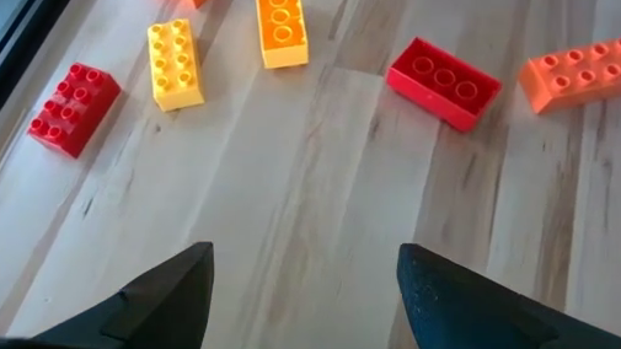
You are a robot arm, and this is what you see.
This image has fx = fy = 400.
Operator: Suppose the image is cut down the middle and the two halves trade places. Would the yellow block at (177, 91) then sit in the left-hand half?
A) yes B) no
Robot: B
Operator: Is the red block at (439, 81) inside a full-height crop that spans from the image's left edge to the gripper?
A) no B) yes
Robot: A
Operator: To carry something from the red block at (439, 81) over to the yellow block at (177, 91), which direction in the camera image does the arm travel, right or left?
A) right B) left
Robot: B
